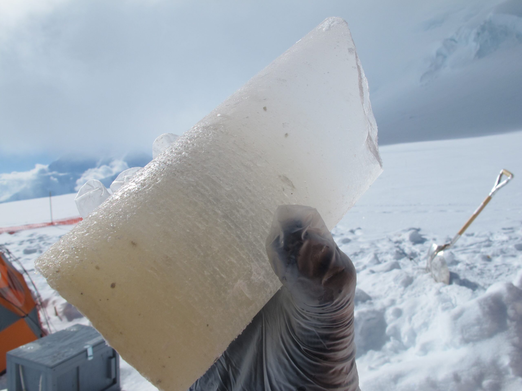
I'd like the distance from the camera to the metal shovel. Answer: The metal shovel sits about 8.3 feet away.
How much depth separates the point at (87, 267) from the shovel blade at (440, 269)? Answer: About 5.8 feet.
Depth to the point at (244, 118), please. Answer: Approximately 2.6 feet.
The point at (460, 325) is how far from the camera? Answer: I'd estimate 5.9 feet.
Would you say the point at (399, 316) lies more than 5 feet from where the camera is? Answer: yes
